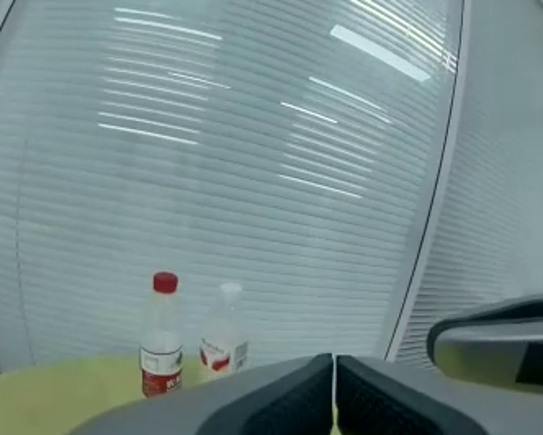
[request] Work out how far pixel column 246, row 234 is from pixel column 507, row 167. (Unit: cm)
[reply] 85.8 cm.
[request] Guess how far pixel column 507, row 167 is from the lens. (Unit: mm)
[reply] 582 mm.
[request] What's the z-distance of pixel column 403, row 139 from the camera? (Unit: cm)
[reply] 53.2 cm.
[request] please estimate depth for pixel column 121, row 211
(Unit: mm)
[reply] 468 mm.
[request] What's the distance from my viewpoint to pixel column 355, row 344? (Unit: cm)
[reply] 59.3 cm.
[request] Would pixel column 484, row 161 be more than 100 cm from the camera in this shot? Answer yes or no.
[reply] No.
